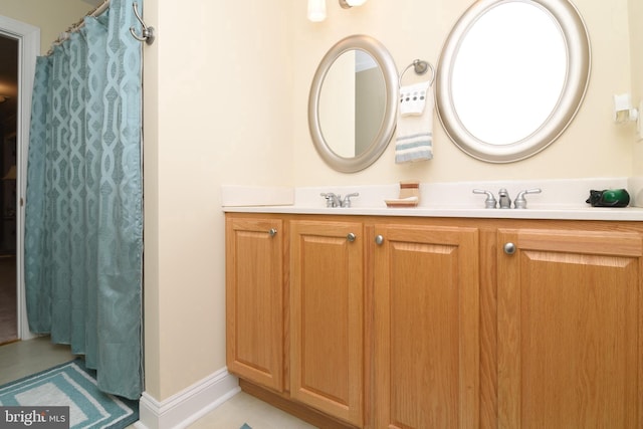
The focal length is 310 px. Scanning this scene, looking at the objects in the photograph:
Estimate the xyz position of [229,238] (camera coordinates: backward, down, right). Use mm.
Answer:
(-1498, 118, -450)

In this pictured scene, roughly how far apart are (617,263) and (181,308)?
1491 millimetres

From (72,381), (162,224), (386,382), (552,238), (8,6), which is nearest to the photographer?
(552,238)

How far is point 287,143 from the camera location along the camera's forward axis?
1924mm

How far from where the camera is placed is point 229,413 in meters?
1.40

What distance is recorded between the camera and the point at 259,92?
68.2 inches

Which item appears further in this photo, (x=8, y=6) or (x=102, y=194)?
(x=8, y=6)

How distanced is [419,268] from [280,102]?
1.35m

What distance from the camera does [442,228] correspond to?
0.96 m

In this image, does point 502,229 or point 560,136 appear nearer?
point 502,229

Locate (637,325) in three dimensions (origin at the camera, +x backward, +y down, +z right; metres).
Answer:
(-0.73, 0.26, 0.75)

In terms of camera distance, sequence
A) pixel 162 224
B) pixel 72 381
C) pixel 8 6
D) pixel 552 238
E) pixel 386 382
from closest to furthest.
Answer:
pixel 552 238 < pixel 386 382 < pixel 162 224 < pixel 72 381 < pixel 8 6

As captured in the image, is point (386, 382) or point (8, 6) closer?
point (386, 382)

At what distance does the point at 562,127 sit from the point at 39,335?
3330mm

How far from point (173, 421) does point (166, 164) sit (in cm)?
108

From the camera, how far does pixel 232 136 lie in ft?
5.16

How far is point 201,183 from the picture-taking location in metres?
1.42

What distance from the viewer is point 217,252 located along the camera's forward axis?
149 cm

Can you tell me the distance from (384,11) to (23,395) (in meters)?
2.63

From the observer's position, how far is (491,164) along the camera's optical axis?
4.42 ft

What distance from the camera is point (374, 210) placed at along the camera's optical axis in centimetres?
108

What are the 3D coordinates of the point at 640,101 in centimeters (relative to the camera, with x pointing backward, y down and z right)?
(-103, -38, 108)

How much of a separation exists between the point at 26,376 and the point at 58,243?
0.72 m
